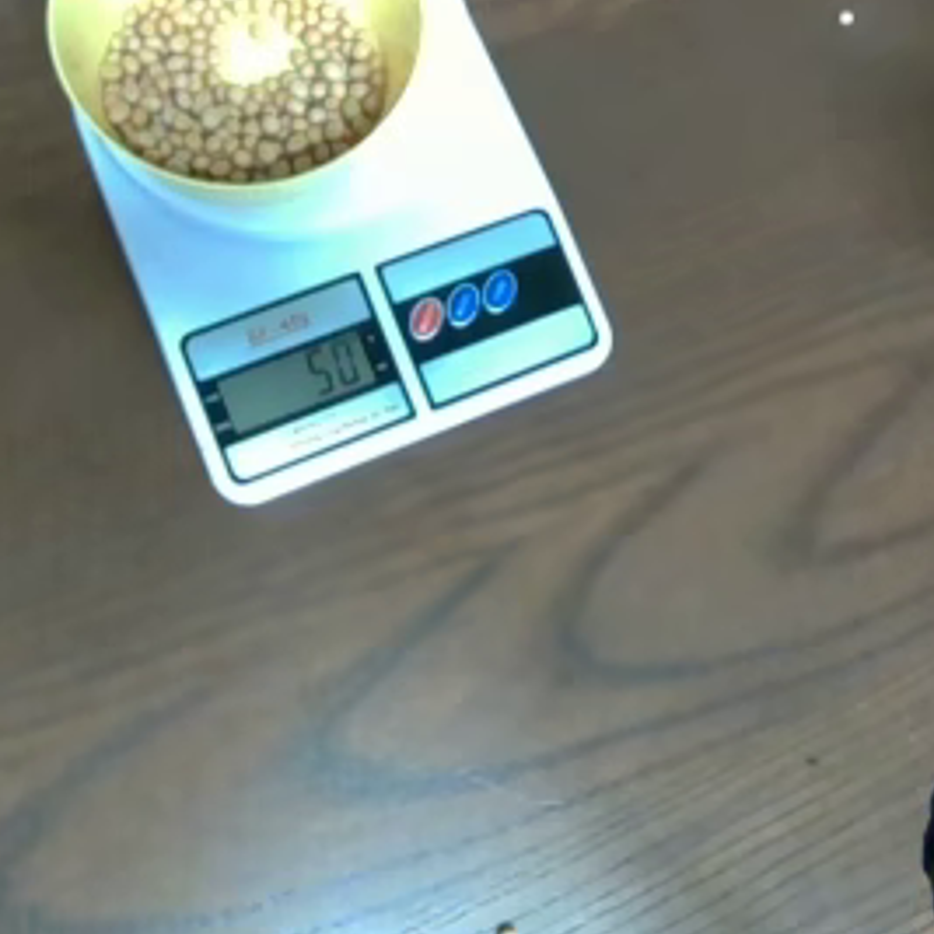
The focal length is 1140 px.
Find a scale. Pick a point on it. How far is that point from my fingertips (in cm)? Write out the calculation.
Where the fingertips would meet: pixel (404, 784), depth ≈ 9.5 cm
Scale: pixel (372, 309), depth ≈ 40.1 cm
Forward = object depth - fingertip depth = 40.1 - 9.5 = 30.6 cm
Right of the fingertips ≈ -1.4 cm
Down from the fingertips ≈ -5.9 cm
Total distance = √(forward² + right² + down²) = √(30.6² + (-1.4)² + (-5.9)²) = 31.2 cm
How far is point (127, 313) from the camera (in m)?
0.411
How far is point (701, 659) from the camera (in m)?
0.401
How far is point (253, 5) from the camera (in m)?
0.397
